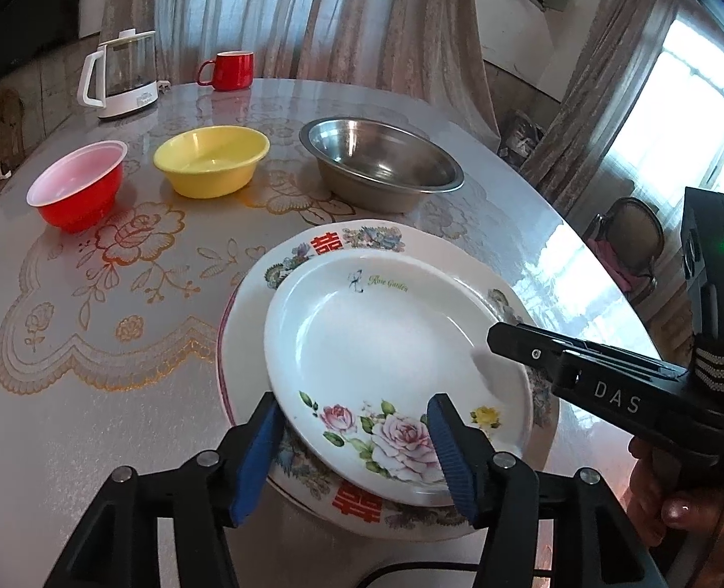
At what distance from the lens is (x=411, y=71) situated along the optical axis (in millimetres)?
1429

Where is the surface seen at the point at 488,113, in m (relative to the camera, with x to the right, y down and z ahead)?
(0.857, -1.244, 1.712)

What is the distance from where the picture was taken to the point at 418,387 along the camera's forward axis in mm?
159

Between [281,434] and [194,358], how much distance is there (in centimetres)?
9.5

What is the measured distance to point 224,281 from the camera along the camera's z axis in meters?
0.208

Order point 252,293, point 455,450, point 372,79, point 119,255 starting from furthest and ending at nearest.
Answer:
point 372,79 > point 119,255 > point 252,293 > point 455,450

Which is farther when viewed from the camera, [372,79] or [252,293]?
[372,79]

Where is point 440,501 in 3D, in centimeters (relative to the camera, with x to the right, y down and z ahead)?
(3.3, 8.4, 10.2)

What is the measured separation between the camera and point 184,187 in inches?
9.40

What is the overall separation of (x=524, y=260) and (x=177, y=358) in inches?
14.24

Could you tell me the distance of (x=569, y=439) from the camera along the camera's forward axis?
193mm

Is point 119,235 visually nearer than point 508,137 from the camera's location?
Yes

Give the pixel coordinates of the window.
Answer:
[708, 133]

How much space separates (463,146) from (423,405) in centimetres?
57.5

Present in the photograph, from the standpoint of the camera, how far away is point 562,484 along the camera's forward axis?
6.0cm

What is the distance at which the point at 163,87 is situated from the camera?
0.465 m

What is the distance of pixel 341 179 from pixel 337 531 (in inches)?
10.66

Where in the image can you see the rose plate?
(382,347)

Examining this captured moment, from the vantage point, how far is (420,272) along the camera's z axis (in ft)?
0.635
